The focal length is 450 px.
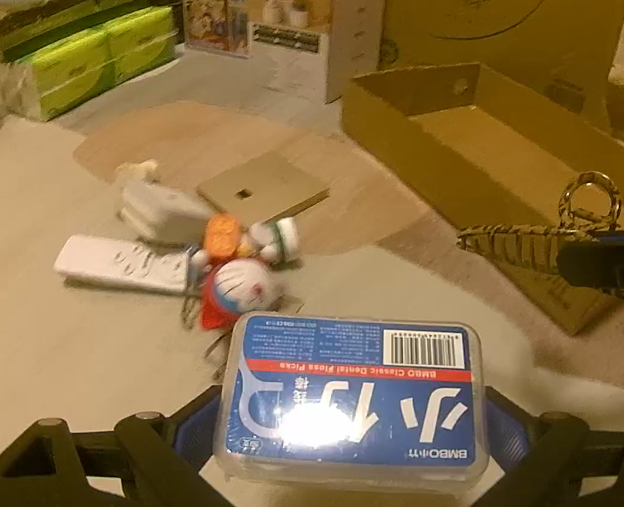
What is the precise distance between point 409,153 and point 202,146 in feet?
0.722

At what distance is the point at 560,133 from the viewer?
0.453 meters

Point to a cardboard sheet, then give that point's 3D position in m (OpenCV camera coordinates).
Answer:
[263,188], at (-0.044, -0.058, 0.395)

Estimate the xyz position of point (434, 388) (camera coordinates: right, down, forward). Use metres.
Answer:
(0.036, 0.040, 0.125)

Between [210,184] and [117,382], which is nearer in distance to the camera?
[117,382]

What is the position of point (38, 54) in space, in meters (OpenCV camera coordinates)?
(-0.390, -0.283, 0.503)

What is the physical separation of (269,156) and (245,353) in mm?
326

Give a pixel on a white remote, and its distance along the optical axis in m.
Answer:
[124, 263], 0.315 m

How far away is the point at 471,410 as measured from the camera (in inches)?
4.70

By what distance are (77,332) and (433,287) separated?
26.3 cm

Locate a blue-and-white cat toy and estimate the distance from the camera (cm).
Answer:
(245,284), 24.5 cm

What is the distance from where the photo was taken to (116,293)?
0.314 metres

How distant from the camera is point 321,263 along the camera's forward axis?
341 mm

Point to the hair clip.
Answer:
(540,239)

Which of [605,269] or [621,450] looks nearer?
[621,450]

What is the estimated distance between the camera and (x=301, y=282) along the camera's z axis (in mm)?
326

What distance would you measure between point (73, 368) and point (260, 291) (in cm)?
14.5

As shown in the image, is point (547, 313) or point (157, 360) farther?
point (547, 313)

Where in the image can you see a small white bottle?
(284,236)

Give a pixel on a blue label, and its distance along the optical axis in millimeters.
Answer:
(353,390), 126 millimeters

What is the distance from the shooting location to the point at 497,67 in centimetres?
51.9

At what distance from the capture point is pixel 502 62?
510mm

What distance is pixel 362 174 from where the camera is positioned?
0.431 m
